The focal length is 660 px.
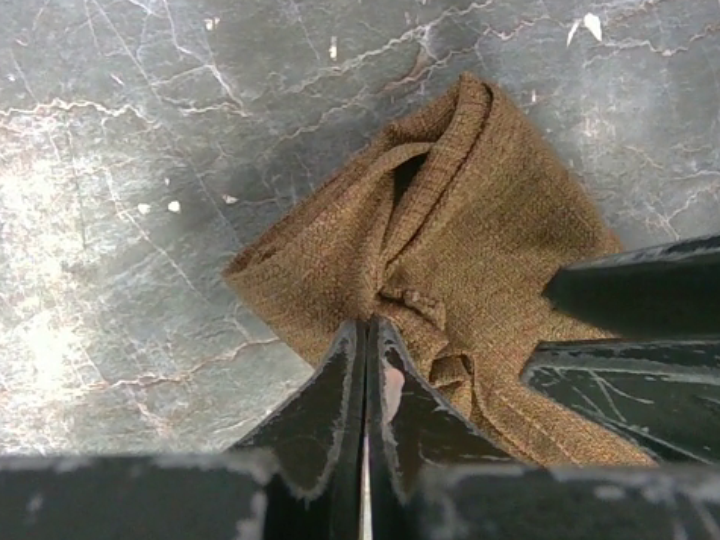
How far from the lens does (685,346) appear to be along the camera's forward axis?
121 mm

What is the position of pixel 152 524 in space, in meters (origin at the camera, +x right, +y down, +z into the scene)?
(-0.010, 0.012, 0.032)

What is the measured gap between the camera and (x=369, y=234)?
0.488ft

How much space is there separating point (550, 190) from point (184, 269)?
9.5 cm

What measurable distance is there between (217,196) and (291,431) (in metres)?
0.093

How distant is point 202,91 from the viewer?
15.9 cm

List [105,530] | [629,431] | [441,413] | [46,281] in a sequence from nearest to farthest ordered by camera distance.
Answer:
[105,530] < [441,413] < [629,431] < [46,281]

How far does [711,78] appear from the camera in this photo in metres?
0.194

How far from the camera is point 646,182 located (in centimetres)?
19.7

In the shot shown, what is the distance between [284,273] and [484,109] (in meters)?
0.062

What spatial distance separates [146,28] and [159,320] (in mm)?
72

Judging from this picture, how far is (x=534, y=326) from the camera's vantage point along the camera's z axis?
18.0 cm

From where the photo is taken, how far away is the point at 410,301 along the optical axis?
15.8 centimetres

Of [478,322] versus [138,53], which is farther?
[478,322]

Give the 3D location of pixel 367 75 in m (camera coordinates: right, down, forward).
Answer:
(0.002, -0.050, 0.168)

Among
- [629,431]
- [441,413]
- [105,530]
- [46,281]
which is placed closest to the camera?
[105,530]

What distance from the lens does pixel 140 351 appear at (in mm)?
170

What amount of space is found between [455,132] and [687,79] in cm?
8.9

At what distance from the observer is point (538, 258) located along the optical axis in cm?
17.1

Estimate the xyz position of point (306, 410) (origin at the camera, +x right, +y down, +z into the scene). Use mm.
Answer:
(-8, 20, 94)

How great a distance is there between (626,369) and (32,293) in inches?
5.35

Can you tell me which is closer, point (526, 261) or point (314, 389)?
point (314, 389)

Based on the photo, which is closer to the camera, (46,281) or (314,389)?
(314,389)
